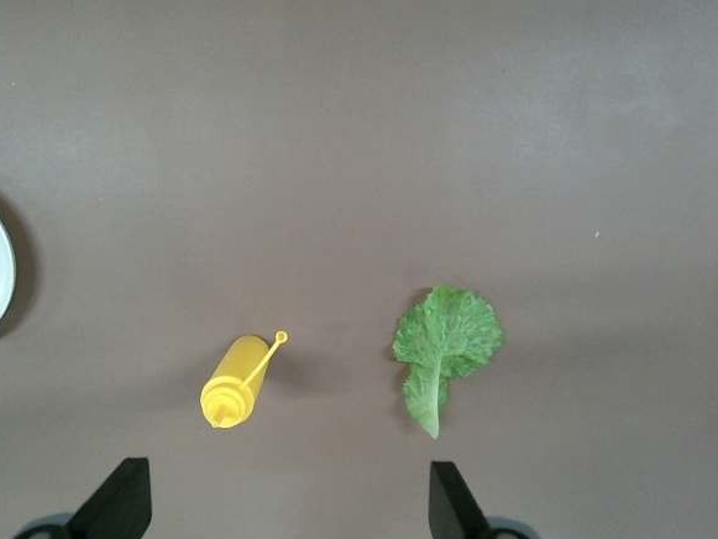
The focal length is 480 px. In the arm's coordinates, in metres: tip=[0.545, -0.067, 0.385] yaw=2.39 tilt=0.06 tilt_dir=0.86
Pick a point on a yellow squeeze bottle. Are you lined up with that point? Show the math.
Yellow squeeze bottle: pixel (230, 392)
Where the gripper would land: (312, 291)
Offset right in the picture ≈ -0.069 m
Offset up in the picture ≈ -0.064 m
Picture right, in the arm's axes = (cos(yaw), sin(yaw)) = (cos(2.39), sin(2.39)) = (-0.731, 0.683)
Picture up, in the arm's axes = (-sin(yaw), cos(yaw)) = (-0.683, -0.731)
Move = offset right × picture right + offset up × picture up = -0.069 × (-0.731, 0.683) + (-0.064) × (-0.683, -0.731) = (0.094, 0.000) m
Goal = tip + move = (0.545, -0.067) + (0.094, 0.000) = (0.639, -0.067) m
Length of the move = √(0.094² + 0.000²) = 0.094 m
Lined up (within 0.02 m)? 0.094 ≥ 0.02, so no
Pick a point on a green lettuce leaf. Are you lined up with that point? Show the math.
Green lettuce leaf: pixel (450, 334)
Where the gripper would land: (312, 291)
Offset right in the picture ≈ 0.156 m
Offset up in the picture ≈ -0.047 m
Picture right, in the arm's axes = (cos(yaw), sin(yaw)) = (cos(2.39), sin(2.39)) = (-0.731, 0.683)
Picture up, in the arm's axes = (-sin(yaw), cos(yaw)) = (-0.683, -0.731)
Move = offset right × picture right + offset up × picture up = 0.156 × (-0.731, 0.683) + (-0.047) × (-0.683, -0.731) = (-0.082, 0.141) m
Goal = tip + move = (0.545, -0.067) + (-0.082, 0.141) = (0.463, 0.074) m
Length of the move = √((-0.082)² + 0.141²) = 0.163 m
Lined up (within 0.02 m)? 0.163 ≥ 0.02, so no
